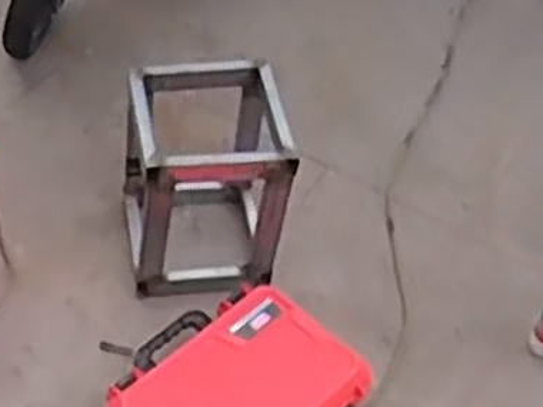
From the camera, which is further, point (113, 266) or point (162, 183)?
point (113, 266)

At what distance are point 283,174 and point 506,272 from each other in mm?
555

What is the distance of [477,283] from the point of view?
188.8cm

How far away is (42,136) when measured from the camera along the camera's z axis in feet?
6.74

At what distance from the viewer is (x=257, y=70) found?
170.2 centimetres

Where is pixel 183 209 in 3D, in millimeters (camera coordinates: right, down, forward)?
(-162, 10, 1883)

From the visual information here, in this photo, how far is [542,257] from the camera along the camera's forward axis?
75.96 inches

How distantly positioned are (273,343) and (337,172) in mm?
464

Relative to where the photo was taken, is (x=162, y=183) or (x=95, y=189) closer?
(x=162, y=183)

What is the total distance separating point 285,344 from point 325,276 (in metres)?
0.25

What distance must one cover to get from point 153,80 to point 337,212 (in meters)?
0.45

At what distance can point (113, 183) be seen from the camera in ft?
6.77

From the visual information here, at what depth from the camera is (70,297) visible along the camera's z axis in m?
1.80

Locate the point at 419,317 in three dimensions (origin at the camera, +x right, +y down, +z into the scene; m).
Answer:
(0.256, 0.200, 1.824)

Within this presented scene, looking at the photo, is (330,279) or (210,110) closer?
(330,279)

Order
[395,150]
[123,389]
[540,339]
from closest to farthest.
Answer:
[123,389], [540,339], [395,150]

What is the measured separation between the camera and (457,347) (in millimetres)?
1792

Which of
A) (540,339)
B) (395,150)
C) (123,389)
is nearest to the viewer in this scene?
(123,389)

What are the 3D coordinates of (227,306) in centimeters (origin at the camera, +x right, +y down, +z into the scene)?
(-7.1, 16.7, 166.7)

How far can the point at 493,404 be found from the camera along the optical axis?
68.11 inches

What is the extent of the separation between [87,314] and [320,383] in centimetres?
44.3

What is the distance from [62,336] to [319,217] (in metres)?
0.53

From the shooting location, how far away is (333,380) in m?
1.60
